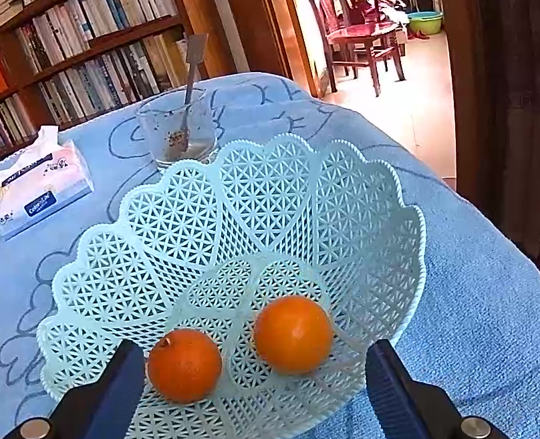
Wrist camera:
Q: Point to a pale green lattice basket.
A: column 256, row 206
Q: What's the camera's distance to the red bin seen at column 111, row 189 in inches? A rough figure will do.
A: This photo doesn't show any red bin.
Q: From this vantage point, how far off is the spot at pixel column 434, row 13 in inches? A rough figure will do.
A: 145 in from the camera.
